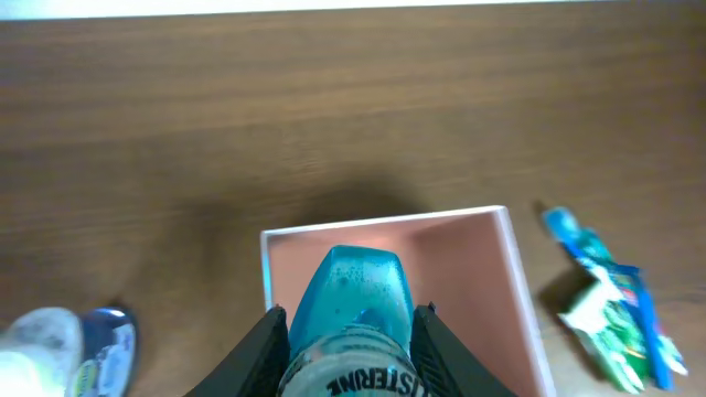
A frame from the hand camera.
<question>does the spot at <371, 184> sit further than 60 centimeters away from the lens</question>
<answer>nope</answer>
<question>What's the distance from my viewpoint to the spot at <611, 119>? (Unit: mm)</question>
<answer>456 millimeters.</answer>
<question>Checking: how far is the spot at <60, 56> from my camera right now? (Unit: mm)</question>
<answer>Approximately 367 millimeters.</answer>
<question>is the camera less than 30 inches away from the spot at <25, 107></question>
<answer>yep</answer>
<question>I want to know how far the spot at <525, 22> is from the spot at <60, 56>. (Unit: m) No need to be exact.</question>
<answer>Close to 0.56 meters.</answer>
